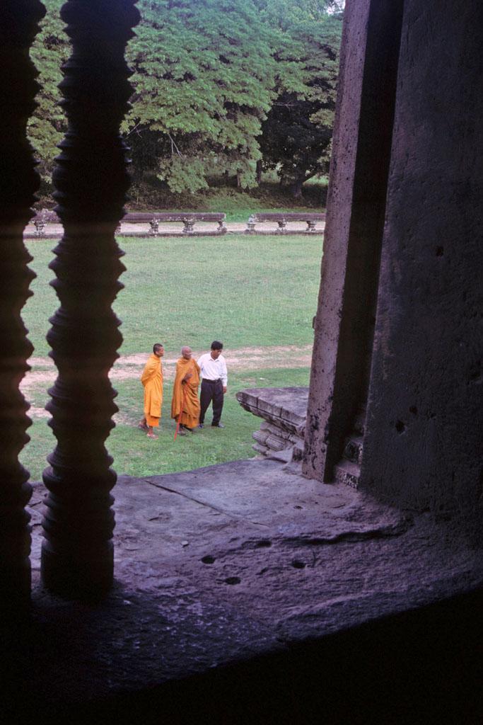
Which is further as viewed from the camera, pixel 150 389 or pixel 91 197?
pixel 150 389

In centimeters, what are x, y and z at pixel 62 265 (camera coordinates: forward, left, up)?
(196, 43, 23)

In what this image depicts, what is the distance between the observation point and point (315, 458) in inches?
150

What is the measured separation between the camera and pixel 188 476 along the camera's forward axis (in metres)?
3.79

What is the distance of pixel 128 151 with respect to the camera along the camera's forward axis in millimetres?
1925

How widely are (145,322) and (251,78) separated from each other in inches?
697

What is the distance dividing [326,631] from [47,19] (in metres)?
24.0

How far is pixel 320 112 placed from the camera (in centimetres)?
3247

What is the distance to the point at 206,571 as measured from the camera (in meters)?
2.46

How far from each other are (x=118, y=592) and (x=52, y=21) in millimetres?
23559

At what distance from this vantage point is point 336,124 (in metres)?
3.68

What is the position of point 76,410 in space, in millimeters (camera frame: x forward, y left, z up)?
(2012, 402, -117)

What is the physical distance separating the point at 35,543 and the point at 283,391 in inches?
141

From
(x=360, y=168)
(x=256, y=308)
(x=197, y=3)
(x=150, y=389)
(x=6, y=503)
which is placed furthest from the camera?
(x=197, y=3)

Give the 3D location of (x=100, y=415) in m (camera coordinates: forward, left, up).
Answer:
(2.03, 0.35, -0.13)

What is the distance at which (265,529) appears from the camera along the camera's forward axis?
288 cm

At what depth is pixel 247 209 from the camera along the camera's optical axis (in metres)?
34.2

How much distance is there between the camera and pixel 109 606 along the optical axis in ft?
6.84

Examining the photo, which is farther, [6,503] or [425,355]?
[425,355]

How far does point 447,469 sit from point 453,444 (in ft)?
0.32

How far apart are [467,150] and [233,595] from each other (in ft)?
5.32

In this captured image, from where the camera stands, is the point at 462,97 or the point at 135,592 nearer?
the point at 135,592

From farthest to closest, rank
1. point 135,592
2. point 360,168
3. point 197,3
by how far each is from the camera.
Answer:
1. point 197,3
2. point 360,168
3. point 135,592
